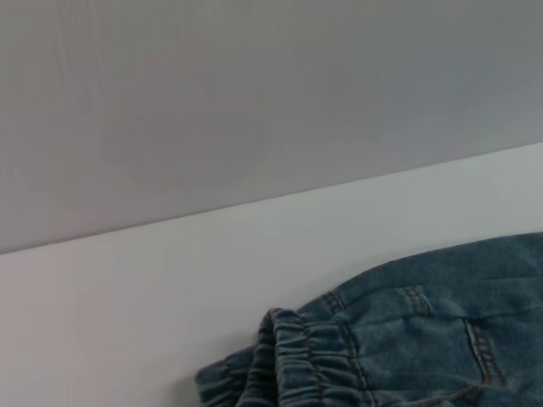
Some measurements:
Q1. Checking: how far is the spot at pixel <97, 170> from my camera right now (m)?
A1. 0.319m

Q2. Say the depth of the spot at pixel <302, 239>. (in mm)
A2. 365mm

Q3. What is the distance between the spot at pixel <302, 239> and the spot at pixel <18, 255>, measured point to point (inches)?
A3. 7.6in

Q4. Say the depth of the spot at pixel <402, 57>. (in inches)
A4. 12.9in

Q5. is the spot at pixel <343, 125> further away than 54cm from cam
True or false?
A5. false

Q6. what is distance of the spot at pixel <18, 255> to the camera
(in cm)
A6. 35.2cm

